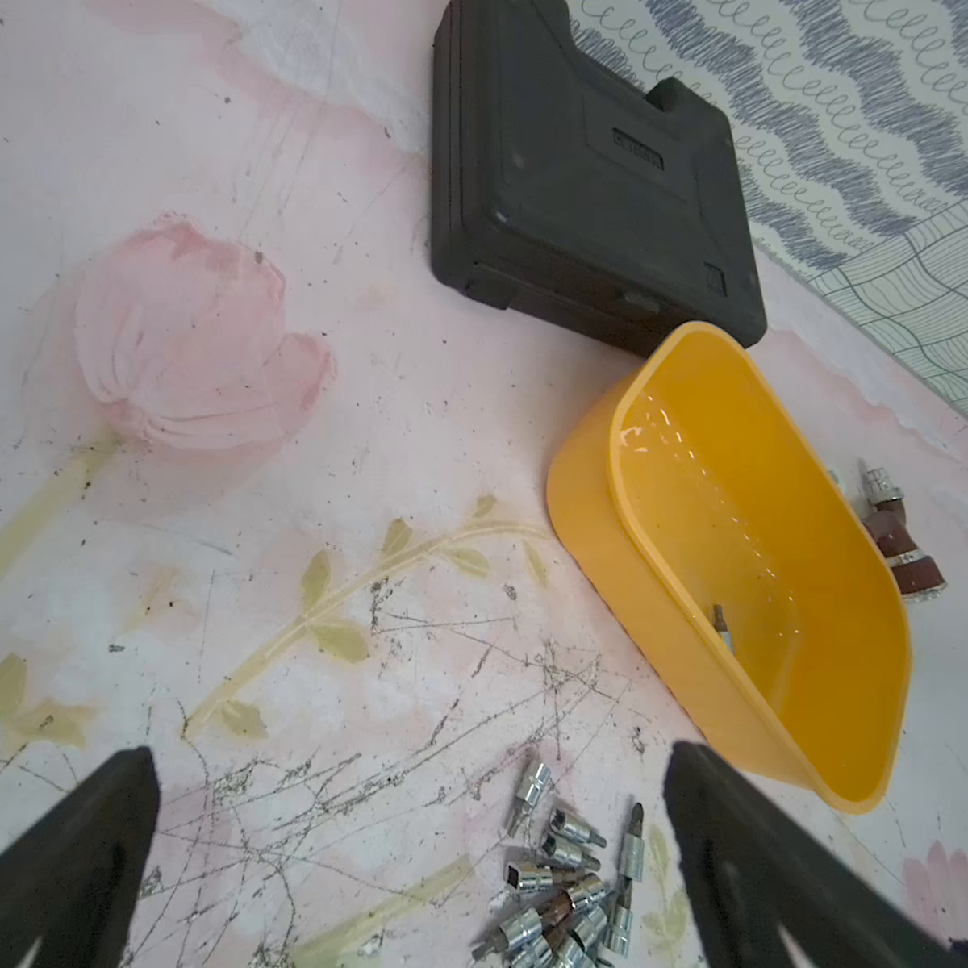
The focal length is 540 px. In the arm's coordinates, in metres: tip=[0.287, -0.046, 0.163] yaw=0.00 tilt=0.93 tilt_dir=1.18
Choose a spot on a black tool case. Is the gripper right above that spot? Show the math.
Black tool case: at (590, 223)
Going straight down, the gripper lands at: (249, 732)
Error right in the image ≈ 0.144 m
Error up in the image ≈ 0.237 m
Image right, in the arm's axes = (cos(yaw), sin(yaw)) = (cos(0.00), sin(0.00)) = (1.000, 0.000)
Image up, in the arm's axes = (-sin(yaw), cos(yaw)) = (0.000, 1.000)
Move = error right × image right + error up × image up = 0.144 × (1.000, 0.000) + 0.237 × (0.000, 1.000) = (0.144, 0.237) m
Goal = tip + move = (0.287, -0.046) + (0.144, 0.237) = (0.431, 0.191) m
Distance to move = √(0.144² + 0.237²) = 0.277 m
Lined up (within 0.02 m)? 0.277 ≥ 0.02, so no
